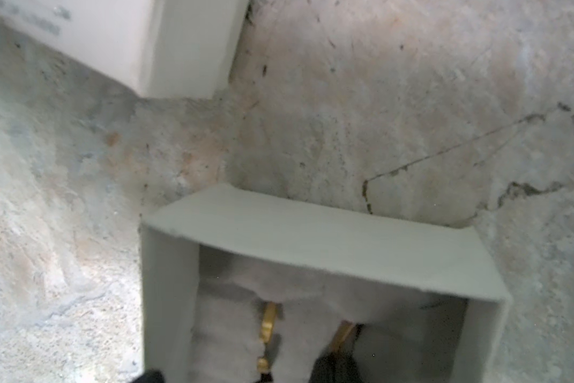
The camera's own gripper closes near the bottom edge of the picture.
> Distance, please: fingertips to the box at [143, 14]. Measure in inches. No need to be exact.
About 4 inches
